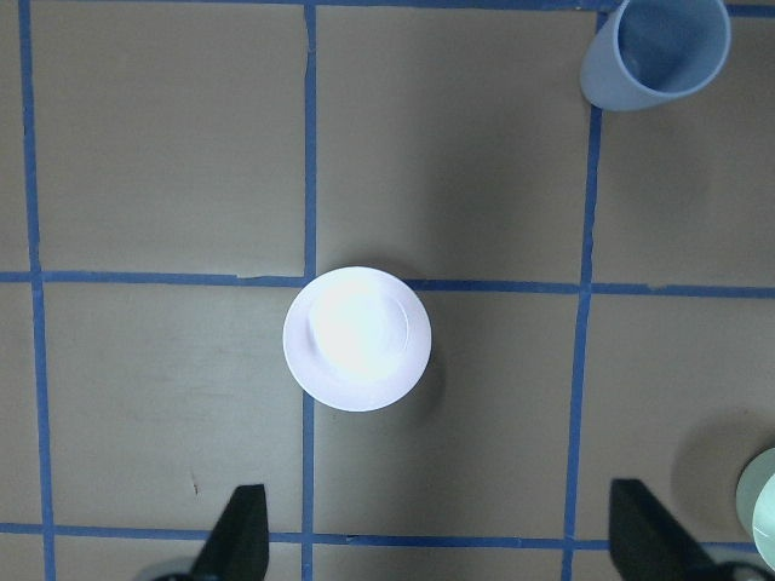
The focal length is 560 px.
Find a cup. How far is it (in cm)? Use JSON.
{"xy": [658, 51], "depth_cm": 43.9}
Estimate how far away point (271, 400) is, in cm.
50.4
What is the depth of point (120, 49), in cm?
47.0
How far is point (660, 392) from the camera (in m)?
0.502
